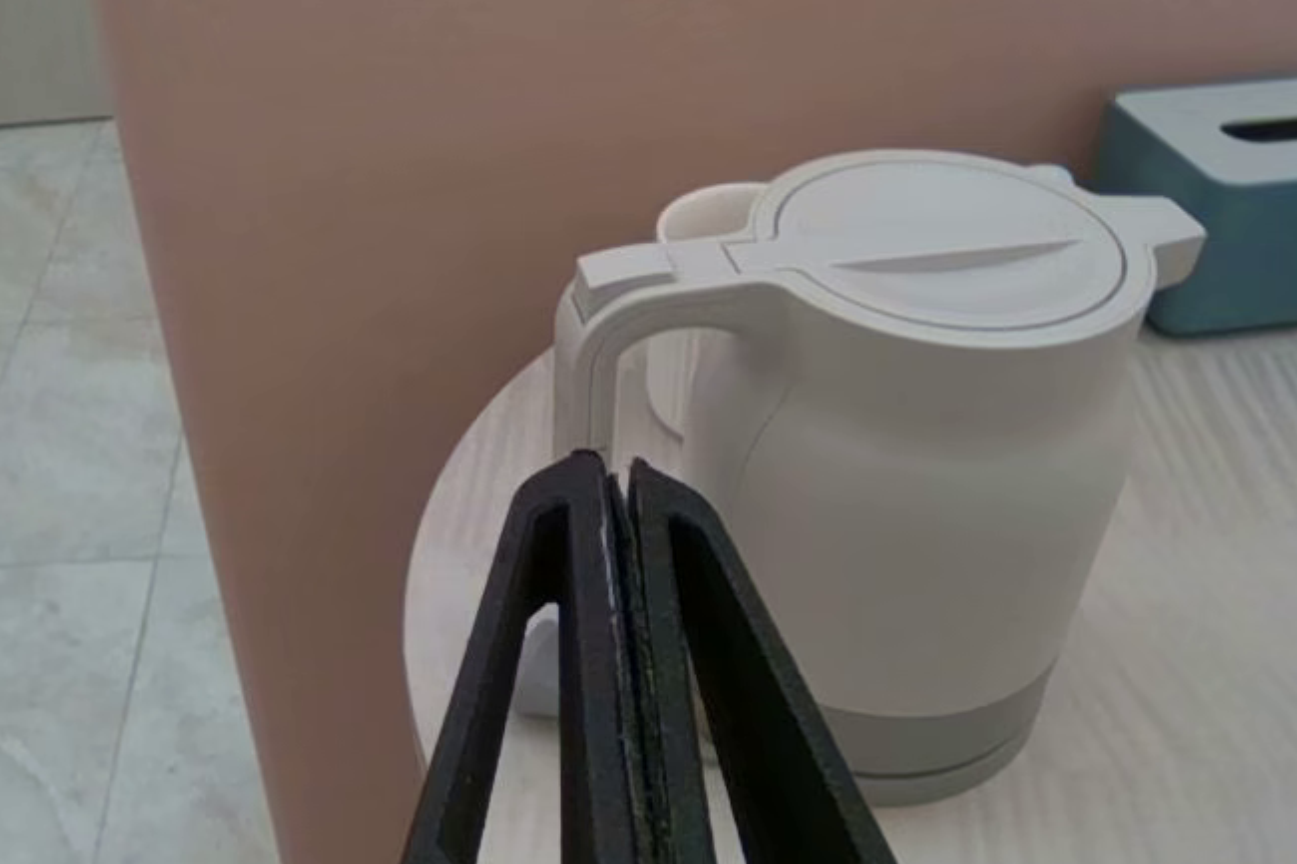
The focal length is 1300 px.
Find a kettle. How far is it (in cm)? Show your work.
Position in the image: (922, 294)
Edges: (555, 348), (1104, 528)
Size in pixels = sqrt((1104 - 555)**2 + (528 - 348)**2) = 578 px
Real size ~ 18.4 cm
Depth = focal length * real size / size in pixels = 1300 * 18.4 / 578 = 41.4 cm
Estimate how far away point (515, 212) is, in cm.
75.0
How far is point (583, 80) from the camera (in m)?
0.697
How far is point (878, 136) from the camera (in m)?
0.726
